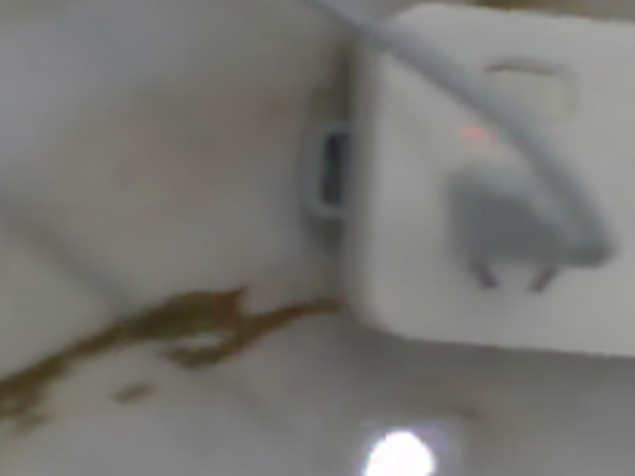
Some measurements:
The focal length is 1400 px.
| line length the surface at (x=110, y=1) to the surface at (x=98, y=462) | 10.5 cm |
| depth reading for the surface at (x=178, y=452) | 32.2 cm |
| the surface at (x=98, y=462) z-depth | 31.8 cm |
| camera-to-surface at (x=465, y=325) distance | 30.5 cm |
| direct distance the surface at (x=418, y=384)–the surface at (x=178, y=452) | 5.9 cm |
